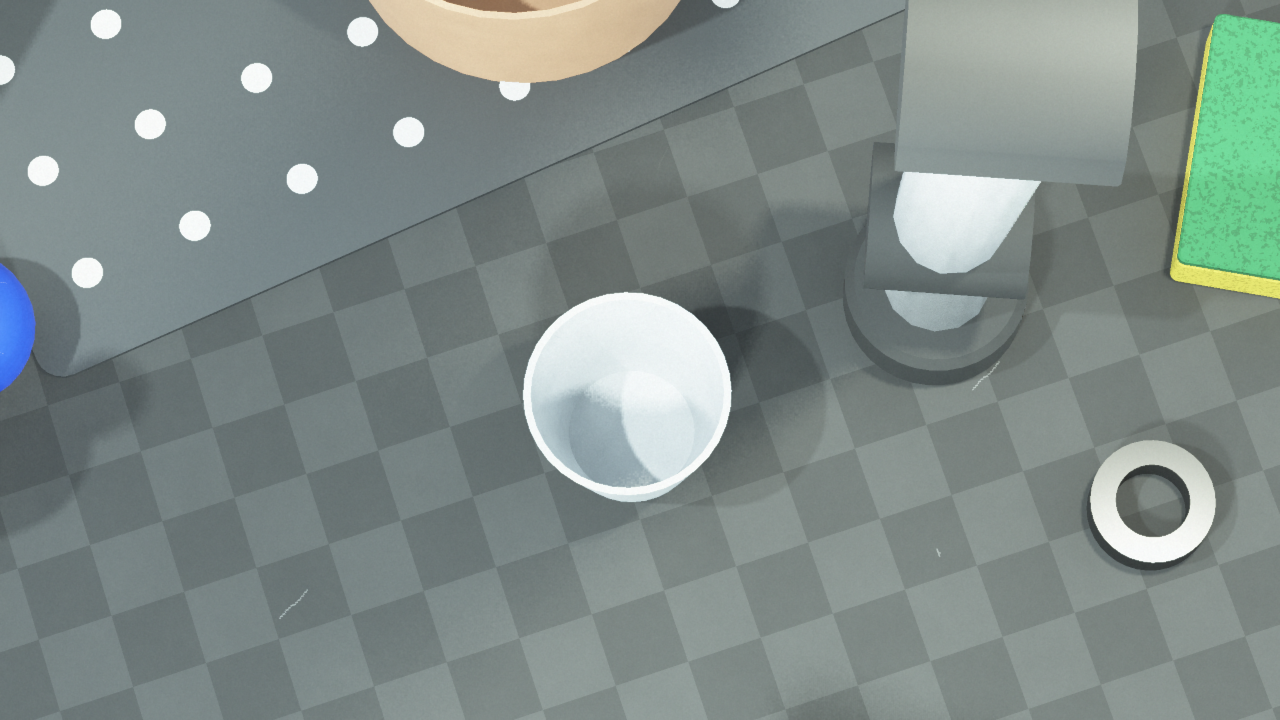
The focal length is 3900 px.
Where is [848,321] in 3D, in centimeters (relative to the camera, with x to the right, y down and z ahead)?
(9.1, -1.7, 170.0)

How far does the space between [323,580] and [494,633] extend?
78mm

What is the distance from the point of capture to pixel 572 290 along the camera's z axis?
5.636 ft

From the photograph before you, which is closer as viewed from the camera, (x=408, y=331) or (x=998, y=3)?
(x=998, y=3)

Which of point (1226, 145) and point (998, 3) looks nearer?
point (998, 3)

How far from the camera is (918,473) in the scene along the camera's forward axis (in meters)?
1.70

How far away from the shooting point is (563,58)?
5.606 ft

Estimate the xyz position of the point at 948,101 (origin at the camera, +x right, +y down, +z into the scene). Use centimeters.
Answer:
(8.8, -7.4, 111.2)

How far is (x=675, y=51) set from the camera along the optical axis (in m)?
1.74

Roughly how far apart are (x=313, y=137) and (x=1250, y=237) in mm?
414

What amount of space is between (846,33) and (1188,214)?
17.6 cm

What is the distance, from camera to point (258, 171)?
5.680 ft

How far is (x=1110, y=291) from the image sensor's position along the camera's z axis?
1712 millimetres

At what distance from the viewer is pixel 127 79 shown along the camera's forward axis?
1743 mm

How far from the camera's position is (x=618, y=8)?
167.1cm

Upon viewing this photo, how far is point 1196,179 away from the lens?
5.538ft

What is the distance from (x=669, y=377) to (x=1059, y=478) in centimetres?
17.5

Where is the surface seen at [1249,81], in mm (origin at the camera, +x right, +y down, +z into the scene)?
(265, -121, 1698)

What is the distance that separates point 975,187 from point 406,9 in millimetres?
498

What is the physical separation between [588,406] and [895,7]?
0.23 meters
